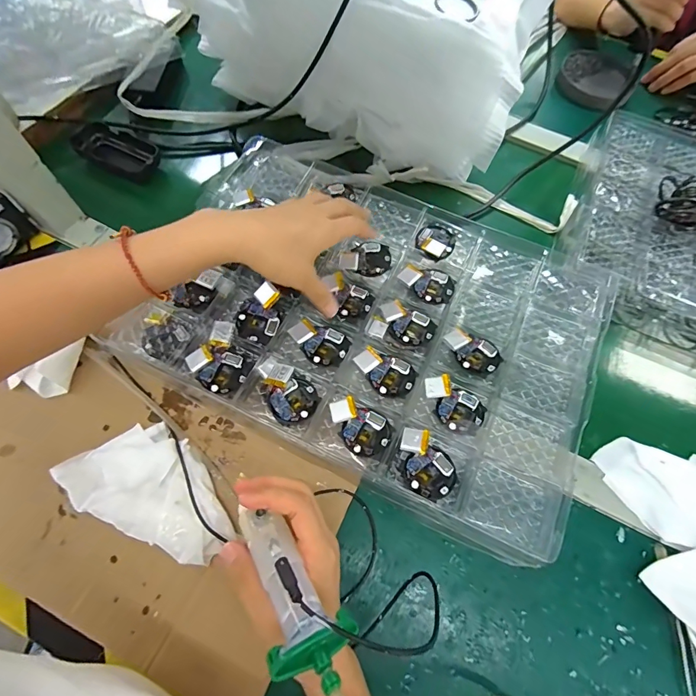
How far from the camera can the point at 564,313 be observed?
41.5 centimetres

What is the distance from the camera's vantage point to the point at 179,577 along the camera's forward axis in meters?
0.33

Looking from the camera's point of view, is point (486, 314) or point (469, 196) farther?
point (469, 196)

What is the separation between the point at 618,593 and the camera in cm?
34.2

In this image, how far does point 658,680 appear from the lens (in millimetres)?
319

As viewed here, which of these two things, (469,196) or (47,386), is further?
(469,196)

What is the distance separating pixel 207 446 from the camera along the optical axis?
0.37 m

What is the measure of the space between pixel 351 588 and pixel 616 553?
24.3 cm

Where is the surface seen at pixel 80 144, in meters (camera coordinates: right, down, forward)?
(-0.339, -0.257, 0.496)

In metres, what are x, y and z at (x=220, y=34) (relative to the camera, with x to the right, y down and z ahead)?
(-0.152, -0.373, 0.466)

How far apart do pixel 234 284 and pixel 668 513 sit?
1.533 feet

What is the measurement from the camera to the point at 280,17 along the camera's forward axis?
438 mm

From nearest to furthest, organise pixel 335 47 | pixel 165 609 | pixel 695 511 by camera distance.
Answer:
pixel 165 609, pixel 695 511, pixel 335 47

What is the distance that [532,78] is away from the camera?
634 mm

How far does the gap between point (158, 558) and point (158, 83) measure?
598 mm

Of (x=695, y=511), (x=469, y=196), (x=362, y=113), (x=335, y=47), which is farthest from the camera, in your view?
(x=469, y=196)

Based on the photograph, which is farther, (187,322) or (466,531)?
(187,322)

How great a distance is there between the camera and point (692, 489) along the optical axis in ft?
1.21

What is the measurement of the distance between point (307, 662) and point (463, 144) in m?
0.51

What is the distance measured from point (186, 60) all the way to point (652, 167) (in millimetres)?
679

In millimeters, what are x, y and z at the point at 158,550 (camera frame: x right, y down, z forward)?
(-160, 171, 331)

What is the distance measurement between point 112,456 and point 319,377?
0.619 ft

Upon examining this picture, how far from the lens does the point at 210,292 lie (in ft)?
1.30
